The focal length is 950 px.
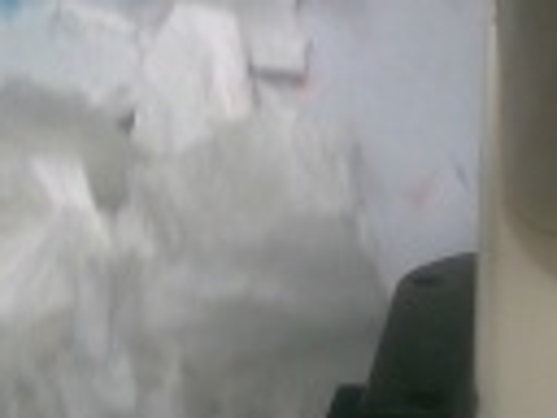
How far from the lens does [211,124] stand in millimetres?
234

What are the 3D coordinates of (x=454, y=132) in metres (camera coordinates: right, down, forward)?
(0.044, -0.019, 0.234)

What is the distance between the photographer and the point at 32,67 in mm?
247

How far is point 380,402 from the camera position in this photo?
0.262 feet

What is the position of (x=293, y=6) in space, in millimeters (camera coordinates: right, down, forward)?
(6, -53, 261)

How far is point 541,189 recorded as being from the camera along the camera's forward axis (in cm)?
9.2

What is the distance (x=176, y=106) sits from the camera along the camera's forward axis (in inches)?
9.44

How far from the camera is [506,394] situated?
84 mm

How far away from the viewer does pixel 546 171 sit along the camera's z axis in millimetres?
89

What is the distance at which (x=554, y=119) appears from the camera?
0.08m

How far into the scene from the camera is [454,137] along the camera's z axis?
0.23m
